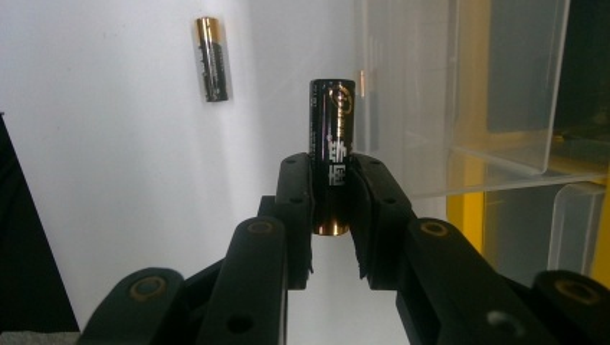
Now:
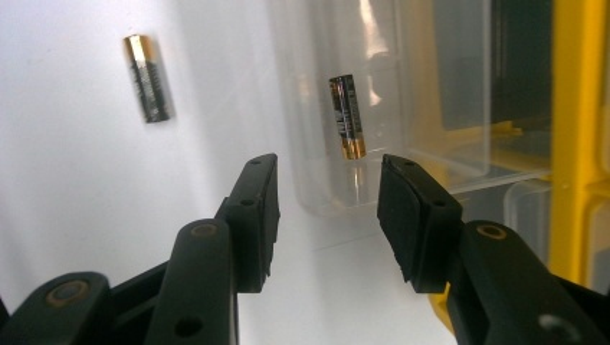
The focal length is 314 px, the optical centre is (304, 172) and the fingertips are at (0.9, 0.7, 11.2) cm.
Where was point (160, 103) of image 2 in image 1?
[222, 83]
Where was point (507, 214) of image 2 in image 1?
[555, 213]
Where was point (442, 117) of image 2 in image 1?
[487, 119]
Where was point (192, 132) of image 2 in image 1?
[247, 115]
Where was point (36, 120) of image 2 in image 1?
[105, 90]
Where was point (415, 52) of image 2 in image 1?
[468, 54]
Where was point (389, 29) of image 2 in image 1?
[443, 31]
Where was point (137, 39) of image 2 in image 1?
[207, 21]
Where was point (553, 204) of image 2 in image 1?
[603, 206]
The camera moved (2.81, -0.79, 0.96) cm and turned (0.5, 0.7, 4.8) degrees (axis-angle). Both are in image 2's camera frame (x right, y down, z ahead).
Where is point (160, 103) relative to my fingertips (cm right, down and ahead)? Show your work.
Same point in image 1: (222, 83)
Lens distortion: small
With the camera's turn undone = (222, 83) rotated by (-0.5, -0.7, -4.8) degrees = (211, 93)
Shift in x = 211 - 160 = 51 px
Pixels from centre = 211 - 304 = -93 px
Depth = (focal length * move right - pixels from centre * move ahead) / shift = (314 * 2.81 - (-93) * 0.96) / 51 = (882.34 - (-89.28)) / 51 = 971.62 / 51 = 19.1 cm
Right of the camera = (x - centre x) * depth / focal length = (160 - 304) * 19.1 / 314 = -8.8 cm
Down from the camera = (y - centre y) * depth / focal length = (103 - 172) * 19.1 / 314 = -4.2 cm
From the fingertips = (right, down, depth) - fingertips = (-8.8, -4.2, 19.1) - (0.9, 0.7, 11.2) = (-9.7, -4.9, 7.9) cm
Would closing now pinch that exact spot? no
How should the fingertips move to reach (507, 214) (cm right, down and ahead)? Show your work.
Same point in image 1: (555, 213)
Lens distortion: small
With the camera's turn undone = (555, 213) rotated by (-0.5, -0.7, -4.8) degrees = (552, 195)
Shift in x = 552 - 507 = 45 px
Pixels from centre = 552 - 304 = 248 px
Depth = (focal length * move right - pixels from centre * move ahead) / shift = (314 * 2.81 - 248 * 0.96) / 45 = (882.34 - 238.08) / 45 = 644.26 / 45 = 14.3 cm
Right of the camera = (x - centre x) * depth / focal length = (507 - 304) * 14.3 / 314 = 9.2 cm
Down from the camera = (y - centre y) * depth / focal length = (214 - 172) * 14.3 / 314 = 1.9 cm
From the fingertips = (right, down, depth) - fingertips = (9.2, 1.9, 14.3) - (0.9, 0.7, 11.2) = (8.3, 1.2, 3.1) cm
Would closing now pinch that exact spot? no
